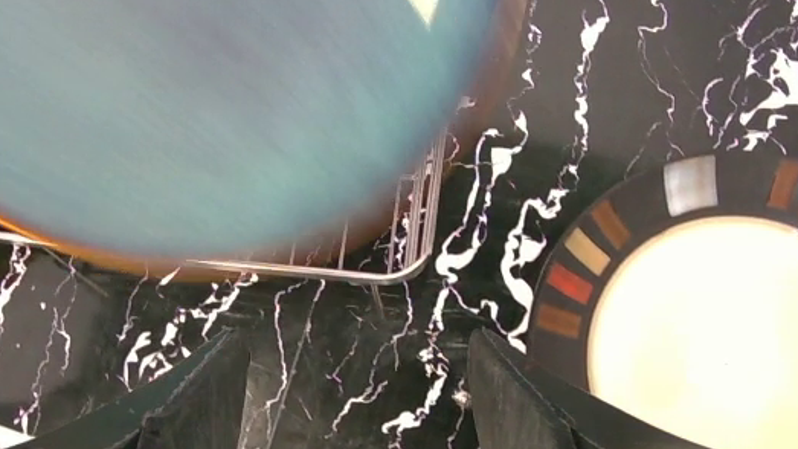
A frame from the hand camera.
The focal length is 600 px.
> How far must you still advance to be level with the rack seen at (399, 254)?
171 millimeters
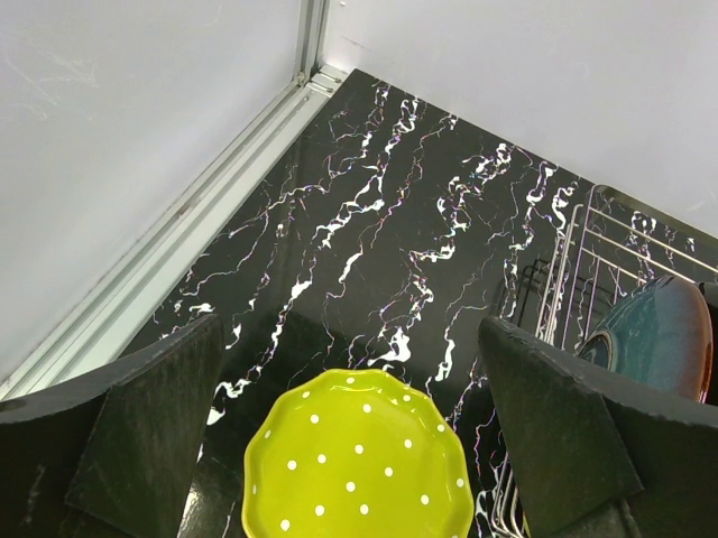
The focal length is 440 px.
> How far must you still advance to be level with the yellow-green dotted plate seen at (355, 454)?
43 millimeters
